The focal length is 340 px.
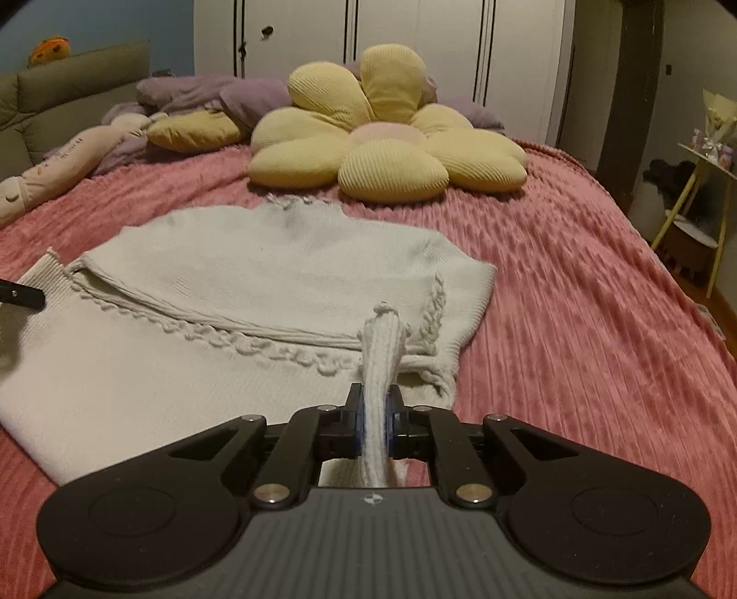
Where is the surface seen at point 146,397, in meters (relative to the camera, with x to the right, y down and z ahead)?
(-0.149, 0.056, 0.185)

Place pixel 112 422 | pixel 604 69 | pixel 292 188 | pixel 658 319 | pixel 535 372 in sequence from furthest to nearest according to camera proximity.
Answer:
pixel 604 69 > pixel 292 188 > pixel 658 319 > pixel 535 372 > pixel 112 422

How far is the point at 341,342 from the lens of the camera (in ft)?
0.748

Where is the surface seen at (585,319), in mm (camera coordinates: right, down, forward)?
(187, 7, 261)

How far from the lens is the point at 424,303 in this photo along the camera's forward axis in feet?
0.827

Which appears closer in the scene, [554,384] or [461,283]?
[554,384]

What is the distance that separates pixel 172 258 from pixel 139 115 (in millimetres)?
919

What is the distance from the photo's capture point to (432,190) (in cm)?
42.0

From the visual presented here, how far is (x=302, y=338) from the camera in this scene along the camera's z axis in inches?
9.08

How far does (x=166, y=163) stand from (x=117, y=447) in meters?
0.773

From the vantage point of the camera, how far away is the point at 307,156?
1.498 ft

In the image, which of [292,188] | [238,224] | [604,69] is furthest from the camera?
[604,69]

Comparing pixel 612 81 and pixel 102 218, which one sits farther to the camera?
pixel 612 81

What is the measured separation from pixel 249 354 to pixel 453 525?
198mm

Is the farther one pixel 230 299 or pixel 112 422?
pixel 230 299

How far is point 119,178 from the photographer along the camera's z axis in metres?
0.632

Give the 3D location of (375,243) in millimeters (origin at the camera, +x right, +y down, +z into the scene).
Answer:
(2, -66, 330)

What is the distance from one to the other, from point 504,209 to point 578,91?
3.544 m

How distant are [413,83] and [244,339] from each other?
2.108ft

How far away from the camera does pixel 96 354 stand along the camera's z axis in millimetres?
205

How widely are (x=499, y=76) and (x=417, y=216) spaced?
5.849 ft

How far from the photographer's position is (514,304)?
271 mm

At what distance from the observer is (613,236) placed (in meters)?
0.370
